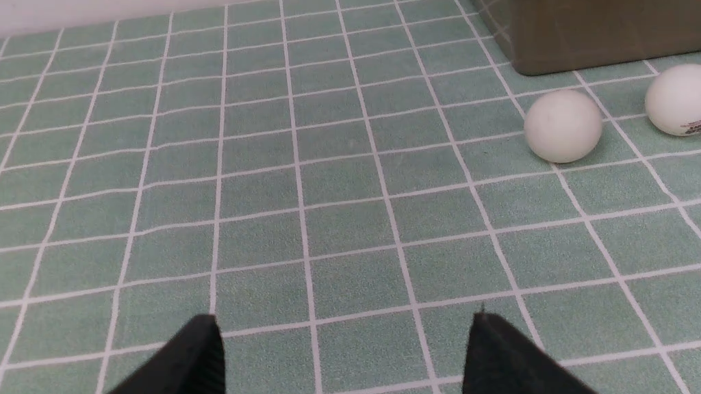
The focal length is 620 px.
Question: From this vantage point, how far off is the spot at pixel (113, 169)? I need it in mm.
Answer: 384

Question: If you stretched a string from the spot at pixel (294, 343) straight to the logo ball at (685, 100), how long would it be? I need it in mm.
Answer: 250

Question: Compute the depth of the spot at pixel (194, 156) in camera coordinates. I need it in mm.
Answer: 388

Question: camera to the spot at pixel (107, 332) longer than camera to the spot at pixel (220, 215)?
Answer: No

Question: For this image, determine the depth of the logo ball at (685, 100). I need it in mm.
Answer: 347

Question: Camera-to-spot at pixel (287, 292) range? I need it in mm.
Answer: 303

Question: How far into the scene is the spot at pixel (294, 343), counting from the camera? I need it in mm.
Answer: 280

